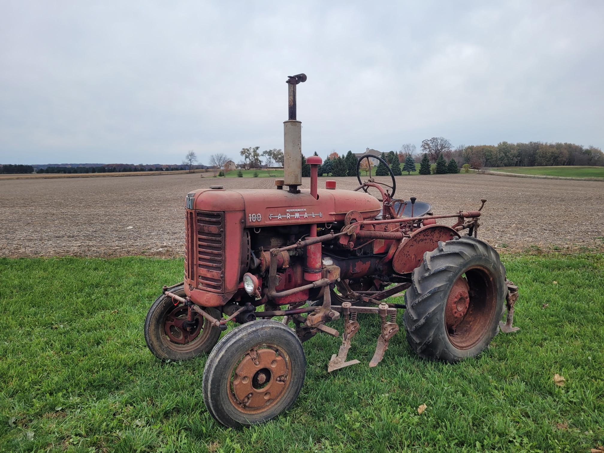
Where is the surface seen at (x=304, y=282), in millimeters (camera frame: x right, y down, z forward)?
(27, 531, 3348)

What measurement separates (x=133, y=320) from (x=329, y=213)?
2870 millimetres

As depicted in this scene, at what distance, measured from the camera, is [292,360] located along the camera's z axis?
8.84ft

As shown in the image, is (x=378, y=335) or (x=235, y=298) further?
(x=378, y=335)

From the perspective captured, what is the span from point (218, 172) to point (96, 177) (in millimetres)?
20028

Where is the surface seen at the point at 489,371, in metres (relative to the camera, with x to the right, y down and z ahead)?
(1.67, 1.29, 3.17)

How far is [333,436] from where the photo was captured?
247 centimetres

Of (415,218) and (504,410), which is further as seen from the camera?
(415,218)

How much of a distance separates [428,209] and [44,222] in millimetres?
14750

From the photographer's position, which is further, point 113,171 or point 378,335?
point 113,171

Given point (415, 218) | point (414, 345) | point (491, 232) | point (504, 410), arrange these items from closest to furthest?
point (504, 410)
point (414, 345)
point (415, 218)
point (491, 232)

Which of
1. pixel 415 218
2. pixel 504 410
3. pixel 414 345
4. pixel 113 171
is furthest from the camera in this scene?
pixel 113 171

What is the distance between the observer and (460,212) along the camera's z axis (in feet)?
13.5

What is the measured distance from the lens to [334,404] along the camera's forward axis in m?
2.82

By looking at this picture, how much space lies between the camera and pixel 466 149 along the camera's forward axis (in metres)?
66.6

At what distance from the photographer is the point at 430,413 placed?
2.65 metres

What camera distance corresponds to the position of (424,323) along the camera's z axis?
3.07 metres

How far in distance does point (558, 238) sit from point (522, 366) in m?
8.14

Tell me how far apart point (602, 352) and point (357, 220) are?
2.61m

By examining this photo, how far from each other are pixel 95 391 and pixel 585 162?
77954 mm

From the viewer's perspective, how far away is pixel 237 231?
2.82 metres

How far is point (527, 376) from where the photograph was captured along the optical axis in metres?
3.05

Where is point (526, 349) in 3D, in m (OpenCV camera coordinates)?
(2.23, 1.22, 3.53)
